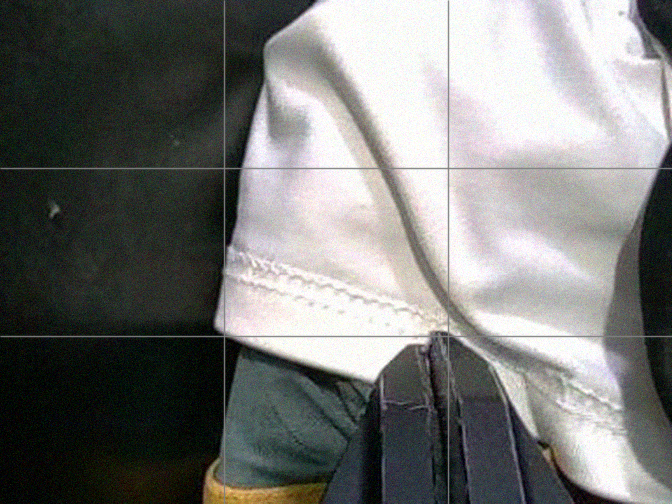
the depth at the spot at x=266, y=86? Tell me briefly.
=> It's roughly 15.1 cm from the lens.
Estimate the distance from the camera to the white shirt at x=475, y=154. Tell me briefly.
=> Looks like 12.0 cm.
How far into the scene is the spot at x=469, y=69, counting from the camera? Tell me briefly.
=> Its depth is about 12.3 cm.
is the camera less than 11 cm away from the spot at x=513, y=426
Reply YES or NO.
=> YES.
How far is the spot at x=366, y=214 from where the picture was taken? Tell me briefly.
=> The camera is 12.8 cm from the spot at x=366, y=214.
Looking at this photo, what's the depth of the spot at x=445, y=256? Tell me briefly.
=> Looks like 12.0 cm.
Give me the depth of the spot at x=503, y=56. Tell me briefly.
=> Roughly 12.4 cm from the viewpoint.
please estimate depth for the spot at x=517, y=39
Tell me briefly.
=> About 12.5 cm.
